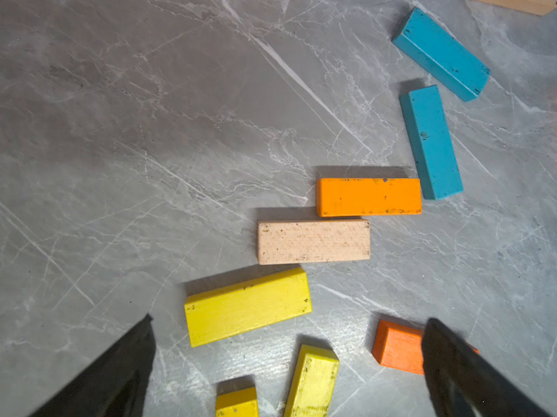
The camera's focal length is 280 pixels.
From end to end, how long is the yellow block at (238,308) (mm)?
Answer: 87
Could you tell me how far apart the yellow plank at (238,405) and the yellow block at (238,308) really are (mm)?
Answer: 63
